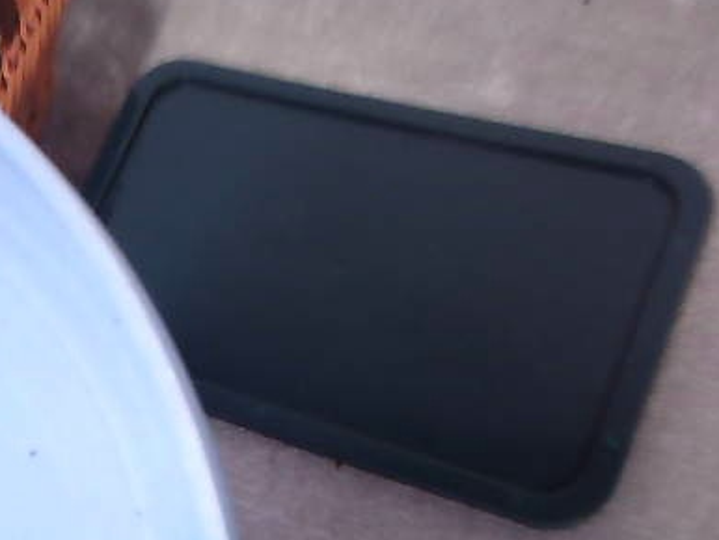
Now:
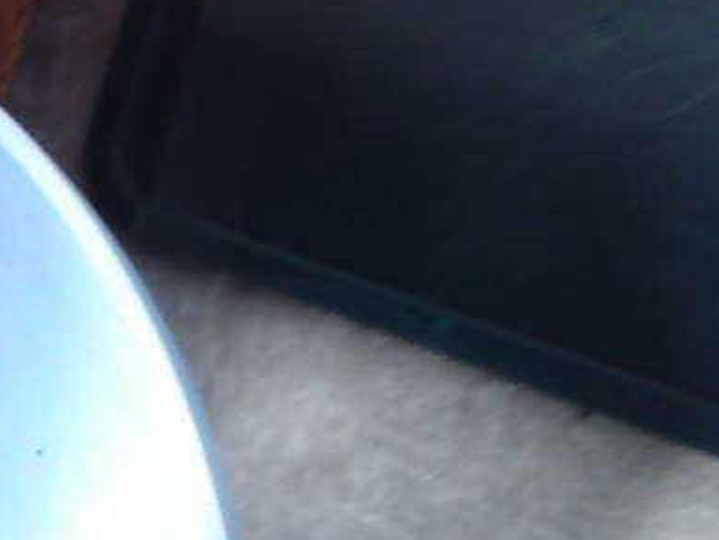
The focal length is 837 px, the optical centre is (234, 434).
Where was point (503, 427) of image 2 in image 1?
[296, 472]
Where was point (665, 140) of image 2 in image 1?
[380, 320]
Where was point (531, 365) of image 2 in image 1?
[312, 435]
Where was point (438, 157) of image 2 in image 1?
[261, 320]
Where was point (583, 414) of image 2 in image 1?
[340, 463]
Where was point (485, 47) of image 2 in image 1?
[287, 266]
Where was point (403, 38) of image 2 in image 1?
[242, 257]
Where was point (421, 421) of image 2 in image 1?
[247, 470]
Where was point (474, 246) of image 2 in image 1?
[280, 369]
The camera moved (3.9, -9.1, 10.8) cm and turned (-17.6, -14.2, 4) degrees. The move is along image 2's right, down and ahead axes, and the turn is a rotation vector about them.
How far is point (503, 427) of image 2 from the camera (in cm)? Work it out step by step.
Same point in image 1: (296, 472)
Lens distortion: small
With the camera's turn undone = (296, 472) rotated by (17.6, 14.2, -4) degrees = (514, 191)
Shift in y = 191 - 427 = -236 px
Pixels from centre = 191 - 434 = -243 px
Depth = (focal length × move down - pixels from centre × move ahead) / shift = (837 × (-9.1) - (-243) × 10.8) / (-236) = (-7616.7 - (-2624.4)) / (-236) = -4992.3 / (-236) = 21.2 cm
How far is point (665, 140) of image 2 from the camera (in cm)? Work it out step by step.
Same point in image 1: (380, 320)
Lens distortion: small
With the camera's turn undone = (380, 320) rotated by (17.6, 14.2, -4) degrees = (618, -7)
Shift in y = -7 - 140 = -147 px
Pixels from centre = -7 - 434 = -441 px
Depth = (focal length × move down - pixels from centre × move ahead) / shift = (837 × (-9.1) - (-441) × 10.8) / (-147) = (-7616.7 - (-4762.8)) / (-147) = -2853.9 / (-147) = 19.4 cm
